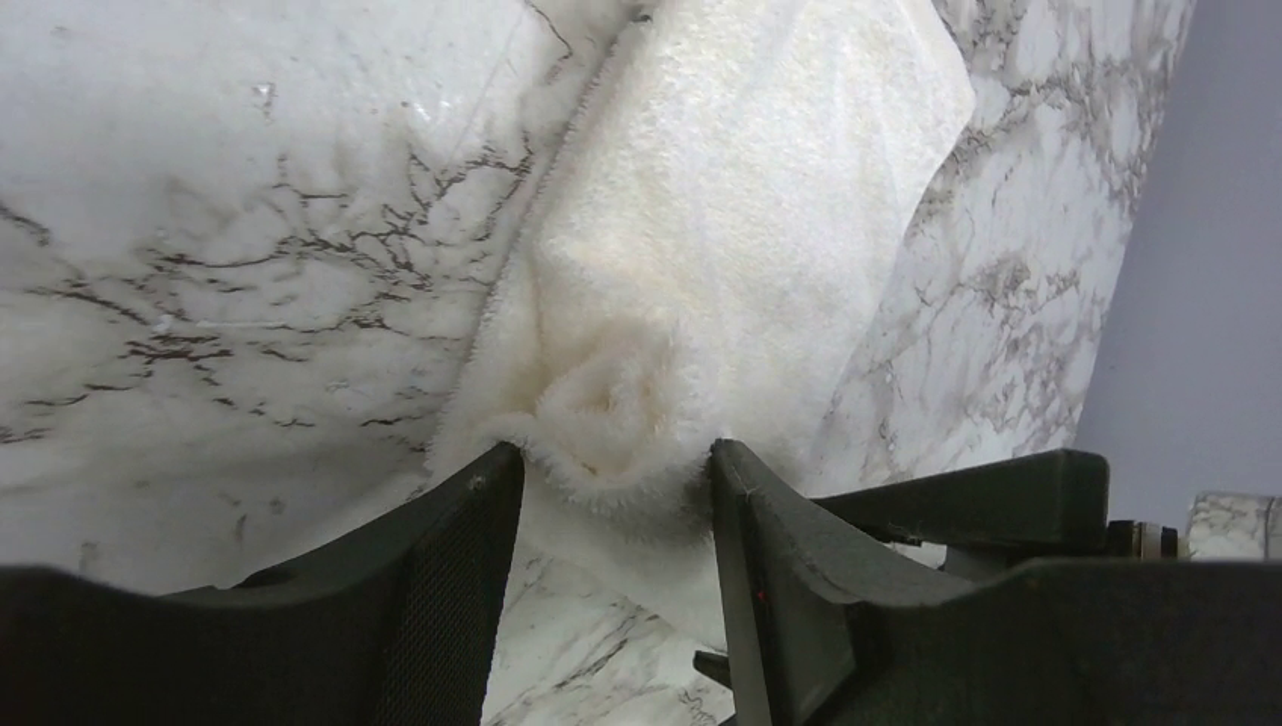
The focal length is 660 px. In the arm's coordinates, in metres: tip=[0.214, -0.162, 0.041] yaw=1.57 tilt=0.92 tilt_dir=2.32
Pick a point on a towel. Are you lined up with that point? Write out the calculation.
Towel: at (771, 120)
Going straight down, the gripper lands at: (595, 444)
Error right in the picture ≈ 0.070 m
Error up in the picture ≈ 0.075 m
Picture right, in the arm's axes = (cos(yaw), sin(yaw)) = (cos(1.57), sin(1.57)) = (0.001, 1.000)
Picture up, in the arm's axes = (-sin(yaw), cos(yaw)) = (-1.000, 0.001)
Move = error right × picture right + error up × picture up = 0.070 × (0.001, 1.000) + 0.075 × (-1.000, 0.001) = (-0.075, 0.070) m
New position = tip + move = (0.214, -0.162) + (-0.075, 0.070) = (0.139, -0.092) m
Distance to move = √((-0.075)² + 0.070²) = 0.103 m
Lined up (within 0.02 m)? 0.103 ≥ 0.02, so no
